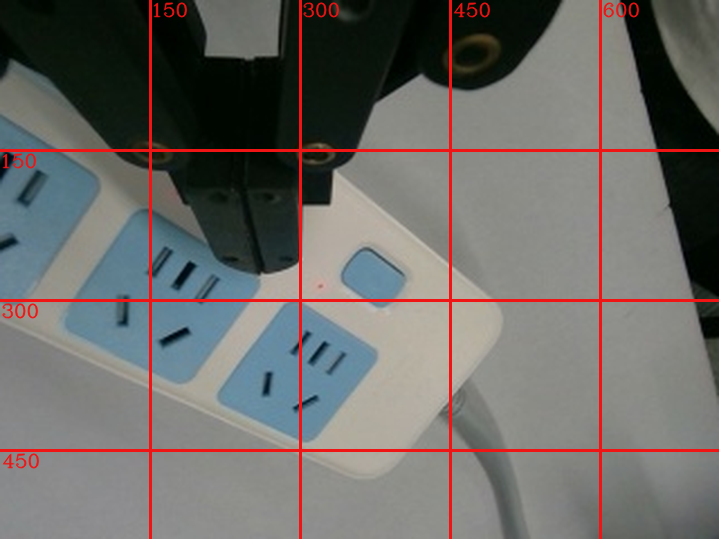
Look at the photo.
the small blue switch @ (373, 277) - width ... 0.01 meters.
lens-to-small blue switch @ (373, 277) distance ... 0.13 meters.
